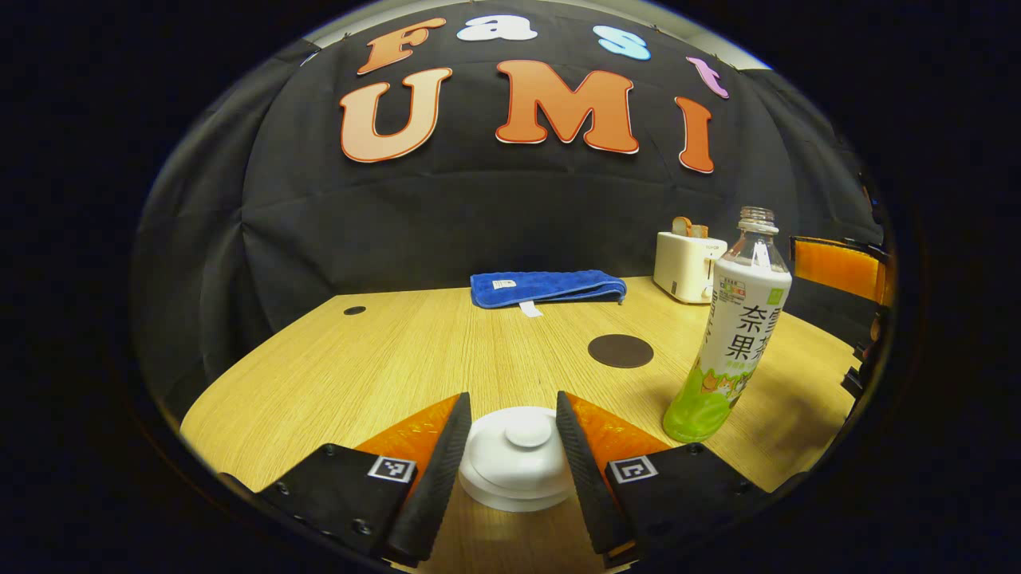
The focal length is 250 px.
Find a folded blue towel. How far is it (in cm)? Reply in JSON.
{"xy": [546, 287], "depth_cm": 58.6}
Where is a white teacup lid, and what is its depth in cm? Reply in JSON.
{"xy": [518, 454], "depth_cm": 11.0}
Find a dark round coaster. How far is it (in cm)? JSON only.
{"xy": [620, 351], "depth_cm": 34.0}
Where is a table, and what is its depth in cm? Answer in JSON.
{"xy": [383, 359], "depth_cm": 34.2}
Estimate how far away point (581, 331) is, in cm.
42.4
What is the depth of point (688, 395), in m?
0.152
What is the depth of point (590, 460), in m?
0.073
